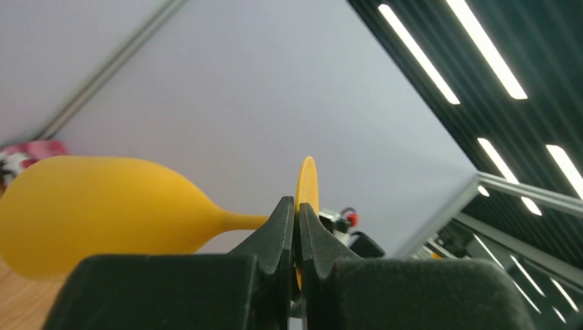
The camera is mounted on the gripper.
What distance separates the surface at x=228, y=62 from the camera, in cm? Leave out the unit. 80.4
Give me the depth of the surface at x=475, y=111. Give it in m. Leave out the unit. 2.905
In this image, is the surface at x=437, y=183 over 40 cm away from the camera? yes
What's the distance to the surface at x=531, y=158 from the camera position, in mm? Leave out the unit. 2769
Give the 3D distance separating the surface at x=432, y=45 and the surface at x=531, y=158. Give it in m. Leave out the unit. 1.419
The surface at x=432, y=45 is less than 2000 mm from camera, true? no
